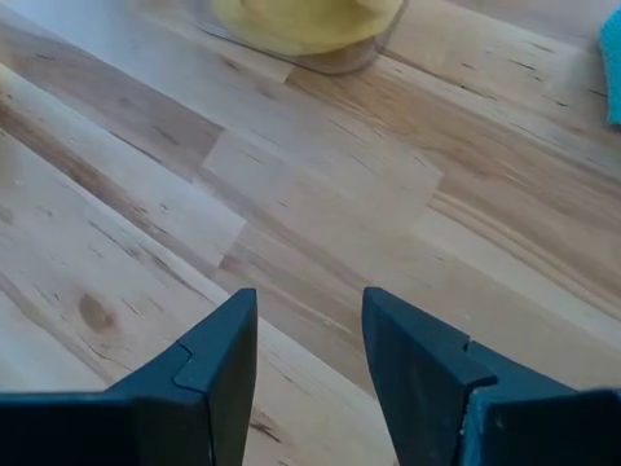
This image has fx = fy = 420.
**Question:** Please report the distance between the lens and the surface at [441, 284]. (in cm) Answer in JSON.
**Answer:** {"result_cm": 23.5}

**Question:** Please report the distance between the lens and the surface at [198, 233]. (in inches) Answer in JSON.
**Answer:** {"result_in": 10.6}

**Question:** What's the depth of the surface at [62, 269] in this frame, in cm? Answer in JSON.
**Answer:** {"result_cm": 28.5}

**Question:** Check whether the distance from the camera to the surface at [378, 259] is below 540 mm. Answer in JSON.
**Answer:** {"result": true}

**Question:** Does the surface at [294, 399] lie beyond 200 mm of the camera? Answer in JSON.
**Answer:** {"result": true}

